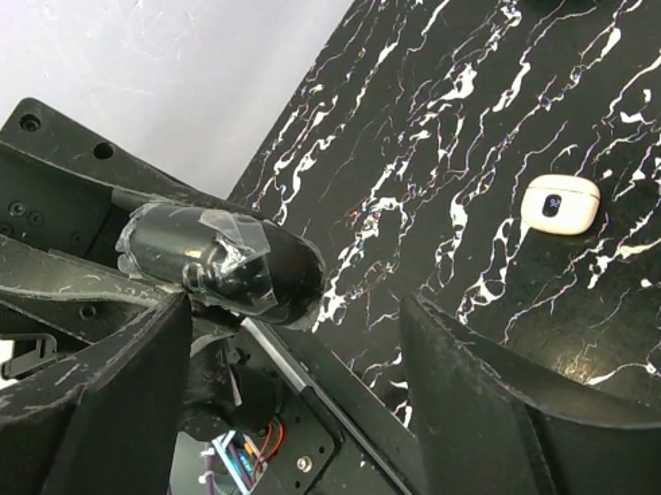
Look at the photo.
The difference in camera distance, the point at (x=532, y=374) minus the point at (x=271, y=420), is -17 inches.
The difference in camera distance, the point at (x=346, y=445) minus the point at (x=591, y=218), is 3 inches.
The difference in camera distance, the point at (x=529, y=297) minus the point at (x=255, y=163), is -11 inches.
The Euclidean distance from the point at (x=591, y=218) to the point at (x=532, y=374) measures 14 inches.
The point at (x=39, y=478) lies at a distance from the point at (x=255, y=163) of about 26 inches.
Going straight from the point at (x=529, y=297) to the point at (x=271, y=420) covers 10 inches.
